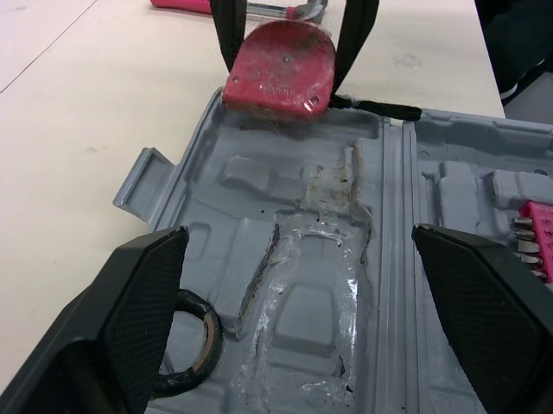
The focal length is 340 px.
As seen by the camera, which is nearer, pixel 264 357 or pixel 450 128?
pixel 264 357

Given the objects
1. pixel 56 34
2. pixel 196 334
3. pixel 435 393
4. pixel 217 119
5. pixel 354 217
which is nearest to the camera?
pixel 435 393

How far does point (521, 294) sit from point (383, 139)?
0.549 feet

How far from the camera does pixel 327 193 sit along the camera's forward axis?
19.9 centimetres

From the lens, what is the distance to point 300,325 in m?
0.16

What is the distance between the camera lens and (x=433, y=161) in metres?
0.20

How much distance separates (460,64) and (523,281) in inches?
10.74

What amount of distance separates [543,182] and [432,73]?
0.13 meters

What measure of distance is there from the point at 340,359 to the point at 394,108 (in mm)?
151

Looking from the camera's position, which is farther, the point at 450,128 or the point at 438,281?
the point at 450,128

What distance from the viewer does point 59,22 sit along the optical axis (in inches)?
13.97

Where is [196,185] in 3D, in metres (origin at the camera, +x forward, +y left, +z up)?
(0.199, 0.046, 0.014)

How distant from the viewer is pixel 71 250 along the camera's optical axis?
19.5cm

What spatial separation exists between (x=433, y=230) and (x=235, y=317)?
0.10m

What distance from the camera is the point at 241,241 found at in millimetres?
178

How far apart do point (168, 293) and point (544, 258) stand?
0.579ft

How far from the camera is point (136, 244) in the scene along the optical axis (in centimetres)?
7.8

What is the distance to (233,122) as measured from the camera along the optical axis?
23.0 centimetres

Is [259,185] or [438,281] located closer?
[438,281]

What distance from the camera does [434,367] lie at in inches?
5.48

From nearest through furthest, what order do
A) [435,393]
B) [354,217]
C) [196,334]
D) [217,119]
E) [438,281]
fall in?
[438,281] < [435,393] < [196,334] < [354,217] < [217,119]

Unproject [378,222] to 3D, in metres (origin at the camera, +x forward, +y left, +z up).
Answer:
(0.184, -0.057, -0.007)

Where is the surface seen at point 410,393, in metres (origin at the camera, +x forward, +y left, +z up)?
(0.133, -0.054, -0.073)
